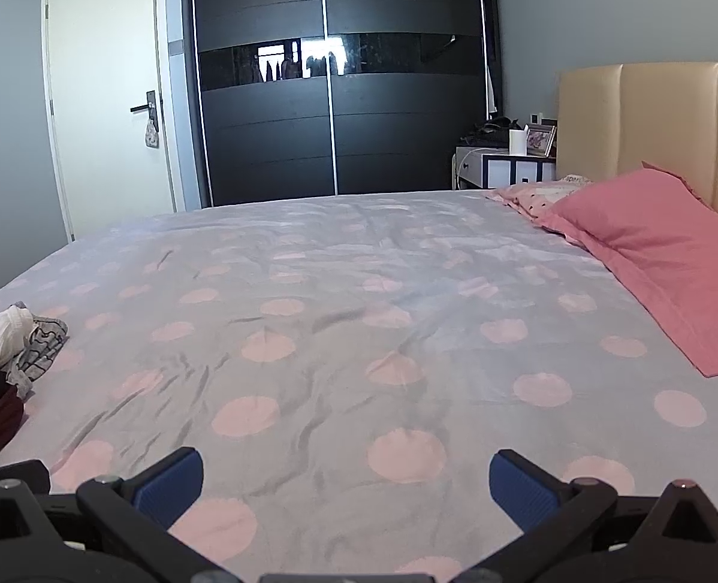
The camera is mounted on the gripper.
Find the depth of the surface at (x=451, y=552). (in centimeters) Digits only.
29.1
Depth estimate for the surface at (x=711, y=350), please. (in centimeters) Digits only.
51.7
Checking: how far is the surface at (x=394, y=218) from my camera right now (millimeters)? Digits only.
1301
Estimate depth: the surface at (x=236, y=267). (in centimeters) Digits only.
95.1
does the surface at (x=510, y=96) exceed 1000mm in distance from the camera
Yes.
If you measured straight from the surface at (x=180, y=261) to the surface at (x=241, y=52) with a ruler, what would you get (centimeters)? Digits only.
189.8
